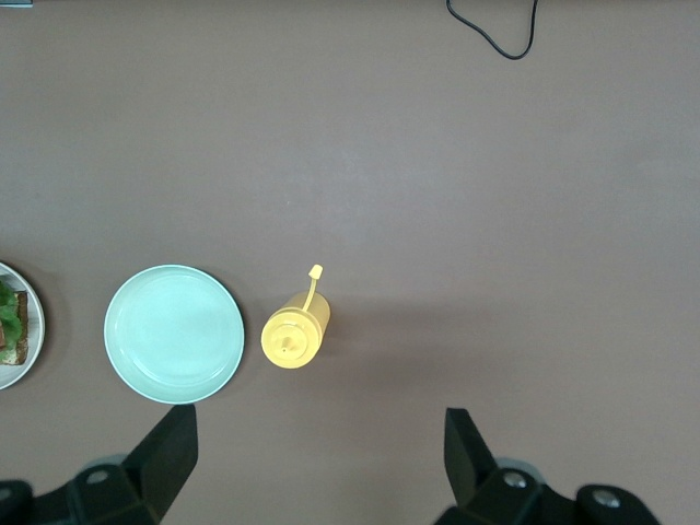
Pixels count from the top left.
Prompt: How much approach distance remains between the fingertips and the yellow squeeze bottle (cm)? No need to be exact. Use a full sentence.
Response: The axial distance from the jaws to the yellow squeeze bottle is 27 centimetres.

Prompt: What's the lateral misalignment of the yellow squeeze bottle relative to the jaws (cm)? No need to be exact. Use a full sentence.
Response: Centering the tool tip on the yellow squeeze bottle calls for a sideways translation of 5 centimetres left.

